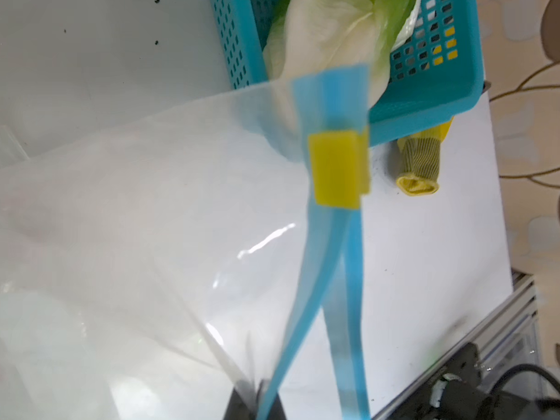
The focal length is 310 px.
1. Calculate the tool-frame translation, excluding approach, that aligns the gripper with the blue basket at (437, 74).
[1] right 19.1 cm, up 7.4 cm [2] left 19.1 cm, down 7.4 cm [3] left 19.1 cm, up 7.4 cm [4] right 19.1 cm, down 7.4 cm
1
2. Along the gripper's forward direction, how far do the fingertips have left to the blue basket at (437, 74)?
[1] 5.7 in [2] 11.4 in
2
